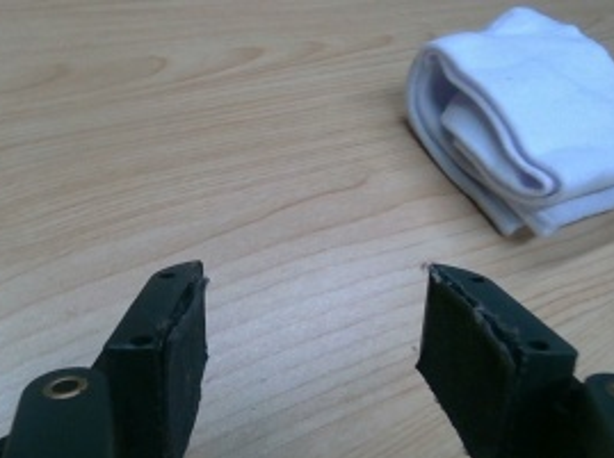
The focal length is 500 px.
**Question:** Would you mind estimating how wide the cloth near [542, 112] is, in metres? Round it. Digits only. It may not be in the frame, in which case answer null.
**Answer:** 0.10

